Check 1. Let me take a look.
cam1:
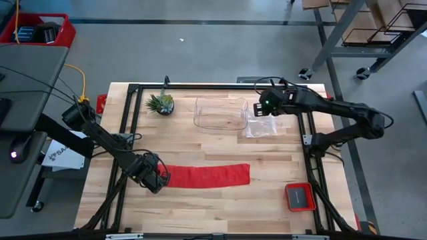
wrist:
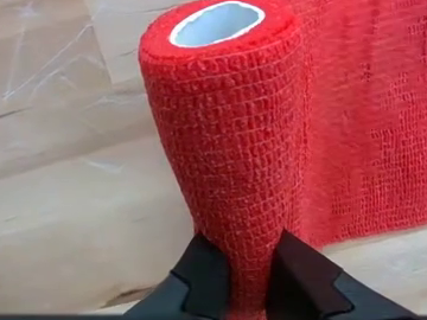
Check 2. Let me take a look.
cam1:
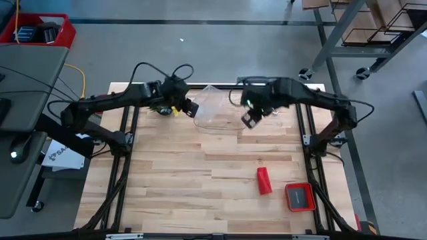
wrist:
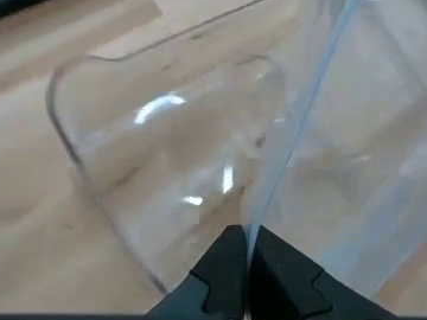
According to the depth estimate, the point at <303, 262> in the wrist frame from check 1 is 7.8 cm from the camera.
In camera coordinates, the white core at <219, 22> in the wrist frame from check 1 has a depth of 8.6 cm.
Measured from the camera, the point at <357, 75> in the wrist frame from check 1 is 13.3 cm away.
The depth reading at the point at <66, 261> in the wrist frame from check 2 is 27.3 cm.
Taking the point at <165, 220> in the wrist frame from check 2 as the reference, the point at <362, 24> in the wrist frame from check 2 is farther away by 13.9 cm.
